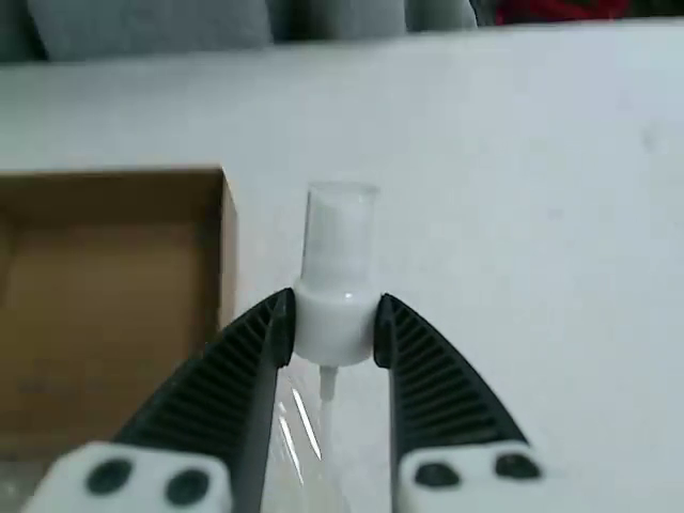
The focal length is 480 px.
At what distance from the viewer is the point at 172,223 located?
336 millimetres

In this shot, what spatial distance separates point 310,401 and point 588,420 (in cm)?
16.8

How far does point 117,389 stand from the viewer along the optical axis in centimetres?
27.9

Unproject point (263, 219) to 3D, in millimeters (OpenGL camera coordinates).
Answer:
(-66, 27, -354)

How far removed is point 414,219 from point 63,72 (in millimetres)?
326

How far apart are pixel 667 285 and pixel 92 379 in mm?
377

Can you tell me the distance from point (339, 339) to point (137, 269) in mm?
232

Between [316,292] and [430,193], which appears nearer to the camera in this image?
[316,292]

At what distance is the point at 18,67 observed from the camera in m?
0.414

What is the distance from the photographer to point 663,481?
27.6 centimetres

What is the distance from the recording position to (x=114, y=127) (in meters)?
0.386

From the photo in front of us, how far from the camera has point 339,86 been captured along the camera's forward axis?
0.426m

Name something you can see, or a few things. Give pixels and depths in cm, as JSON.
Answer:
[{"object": "box", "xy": [108, 278], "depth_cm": 31.5}]

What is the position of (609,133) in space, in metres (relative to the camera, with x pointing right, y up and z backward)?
(0.217, 0.104, -0.407)

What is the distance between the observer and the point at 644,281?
33.7 centimetres

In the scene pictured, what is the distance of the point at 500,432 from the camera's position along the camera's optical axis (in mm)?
86

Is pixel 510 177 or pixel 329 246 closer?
pixel 329 246

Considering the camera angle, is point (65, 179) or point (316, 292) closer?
point (316, 292)
